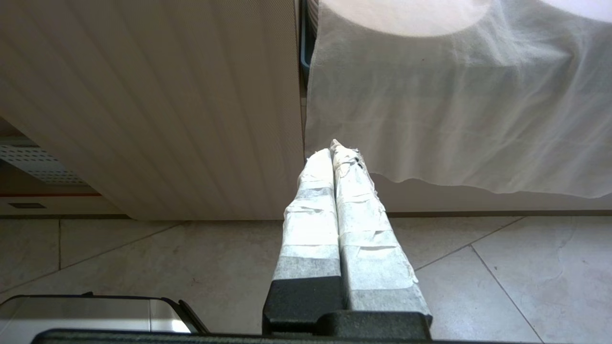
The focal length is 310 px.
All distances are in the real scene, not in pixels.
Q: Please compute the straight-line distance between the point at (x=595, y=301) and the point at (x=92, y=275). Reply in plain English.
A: Best guess: 105.6 centimetres.
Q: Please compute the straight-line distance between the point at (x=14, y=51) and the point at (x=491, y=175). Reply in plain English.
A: Best guess: 64.2 centimetres.
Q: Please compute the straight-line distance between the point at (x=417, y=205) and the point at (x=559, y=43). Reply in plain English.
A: Best guess: 36.7 centimetres.
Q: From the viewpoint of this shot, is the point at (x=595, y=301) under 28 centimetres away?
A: Nope
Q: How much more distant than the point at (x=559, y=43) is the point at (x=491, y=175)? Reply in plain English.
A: Around 15.6 centimetres deeper.
